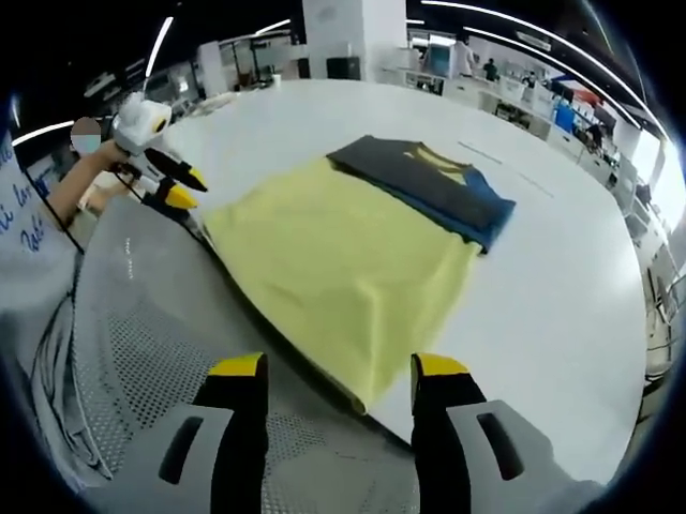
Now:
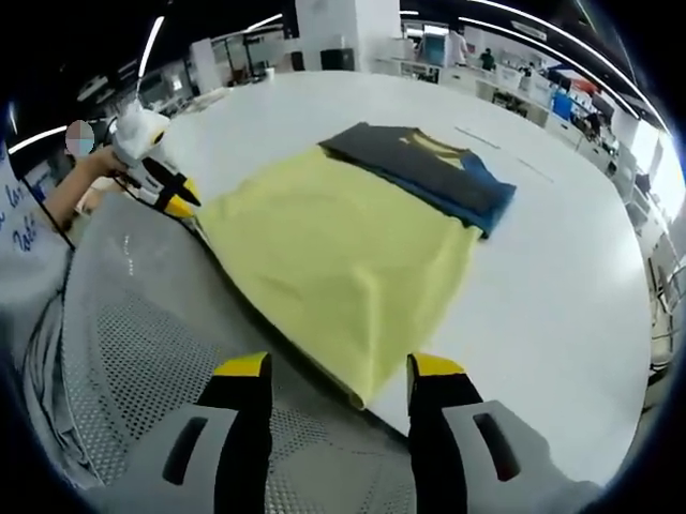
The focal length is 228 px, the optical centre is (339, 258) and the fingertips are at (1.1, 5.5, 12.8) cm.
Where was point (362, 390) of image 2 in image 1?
[363, 396]
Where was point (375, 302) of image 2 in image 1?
[377, 313]
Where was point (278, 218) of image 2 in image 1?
[284, 229]
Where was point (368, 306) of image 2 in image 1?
[370, 316]
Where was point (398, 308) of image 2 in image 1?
[398, 319]
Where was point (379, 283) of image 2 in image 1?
[381, 295]
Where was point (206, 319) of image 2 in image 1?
[211, 323]
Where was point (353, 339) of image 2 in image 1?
[355, 347]
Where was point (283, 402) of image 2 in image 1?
[286, 407]
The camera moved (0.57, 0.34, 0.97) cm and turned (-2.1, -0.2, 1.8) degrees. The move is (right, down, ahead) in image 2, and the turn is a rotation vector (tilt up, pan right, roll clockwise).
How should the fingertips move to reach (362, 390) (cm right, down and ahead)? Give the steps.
Match in image 1: (363, 396)
Lens distortion: too large to triangulate
Depth ≈ 15.4 cm
Right of the camera ≈ 1.8 cm
Down from the camera ≈ 10.2 cm
Offset = (right, down, depth) − fingertips = (1.8, 10.2, 15.4) − (1.1, 5.5, 12.8) = (0.7, 4.7, 2.6) cm
Is that point where the fingertips would close? no
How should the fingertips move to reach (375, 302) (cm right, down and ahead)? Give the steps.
Match in image 1: (377, 313)
Lens distortion: small
With the camera's turn undone = (377, 313) rotated by (2.1, 0.2, -1.8) degrees = (379, 303)
Disparity in x = 379 − 375 = 4 px, too small to triangulate
Depth ≈ 20.1 cm
Right of the camera ≈ 3.3 cm
Down from the camera ≈ 4.0 cm
Offset = (right, down, depth) − fingertips = (3.3, 4.0, 20.1) − (1.1, 5.5, 12.8) = (2.2, -1.5, 7.3) cm
Is that point where the fingertips would close? no
